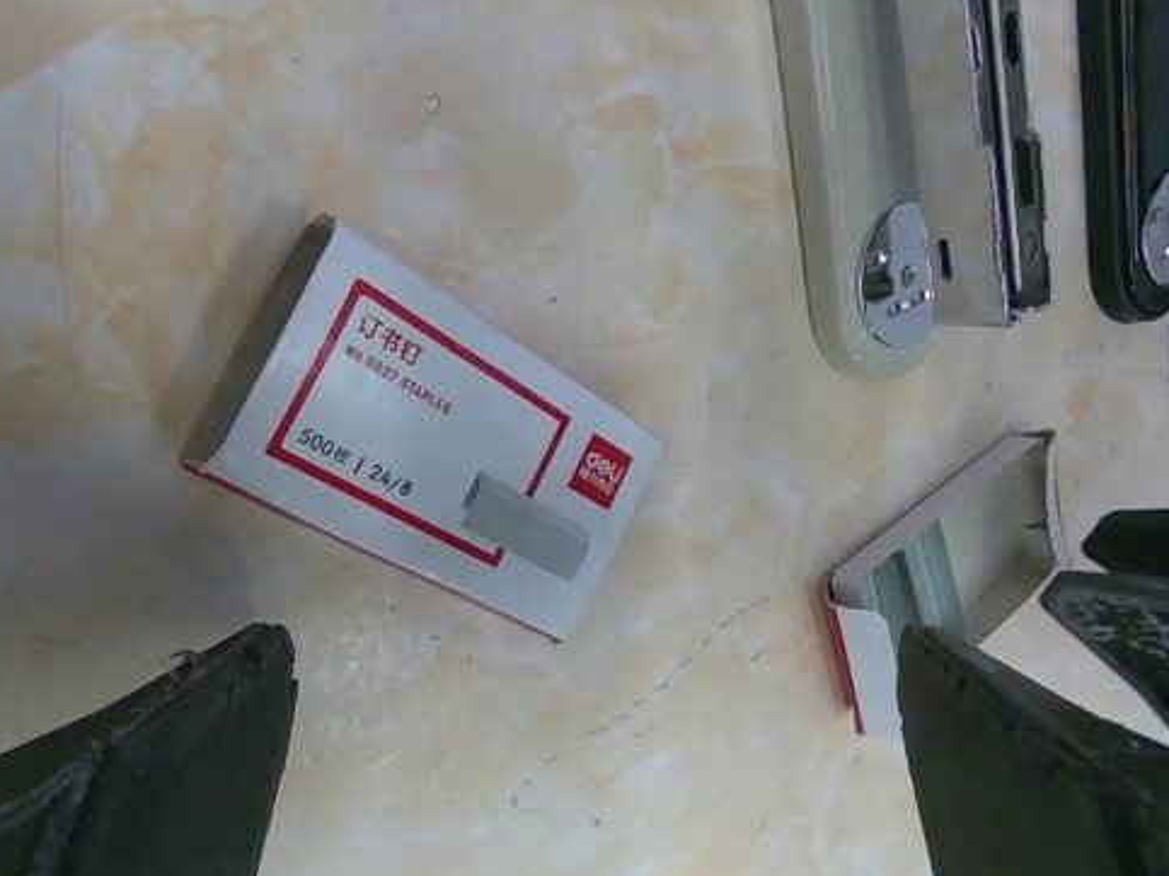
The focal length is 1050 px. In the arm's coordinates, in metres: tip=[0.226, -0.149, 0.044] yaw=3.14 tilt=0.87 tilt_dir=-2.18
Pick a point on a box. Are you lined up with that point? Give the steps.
Box: at (393, 427)
Spot straight below the gripper: (511, 615)
Gap right in the picture ~ -0.021 m
Gap up in the picture ~ 0.031 m
Picture right, in the arm's axes = (cos(yaw), sin(yaw)) = (cos(3.14), sin(3.14)) = (-1.000, 0.002)
Picture up, in the arm's axes = (-sin(yaw), cos(yaw)) = (-0.002, -1.000)
Move = gap right * picture right + gap up * picture up = -0.021 * (-1.000, 0.002) + 0.031 * (-0.002, -1.000) = (0.021, -0.031) m
Target = tip + move = (0.226, -0.149) + (0.021, -0.031) = (0.247, -0.180) m
Length of the move = sqrt(0.021**2 + (-0.031)**2) = 0.037 m
Lined up (within 0.02 m)? 0.037 >= 0.02, so no
